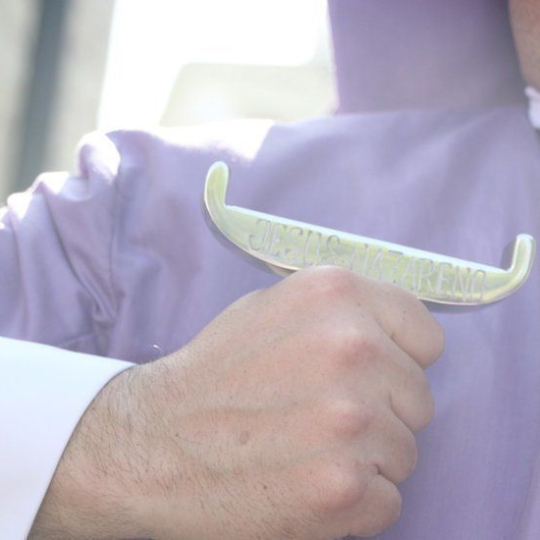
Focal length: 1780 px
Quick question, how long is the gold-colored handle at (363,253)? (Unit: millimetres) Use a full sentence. Judging from the image, the gold-colored handle at (363,253) is about 114 millimetres long.
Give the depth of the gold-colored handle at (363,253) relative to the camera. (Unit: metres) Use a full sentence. Relative to the camera, the gold-colored handle at (363,253) sits at a depth of 0.647 metres.
